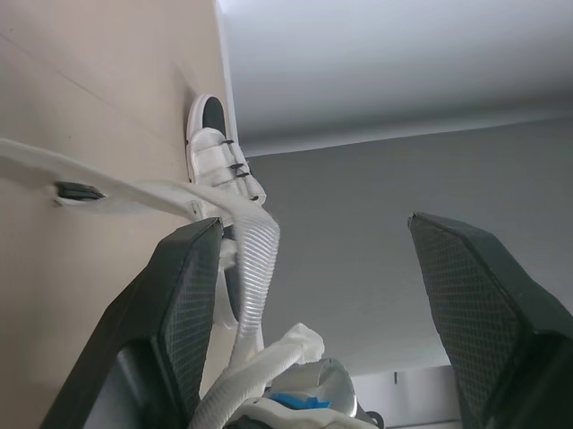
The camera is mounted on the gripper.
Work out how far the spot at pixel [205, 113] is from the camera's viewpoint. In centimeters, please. 37.1 centimeters
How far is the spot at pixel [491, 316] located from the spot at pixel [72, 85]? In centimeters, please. 20.2 centimeters
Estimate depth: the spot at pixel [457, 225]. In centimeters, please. 8.5 centimeters
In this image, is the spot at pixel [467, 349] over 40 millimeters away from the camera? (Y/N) Y
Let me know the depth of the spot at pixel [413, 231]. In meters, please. 0.108 meters
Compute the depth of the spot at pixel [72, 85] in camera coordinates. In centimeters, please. 17.4 centimeters
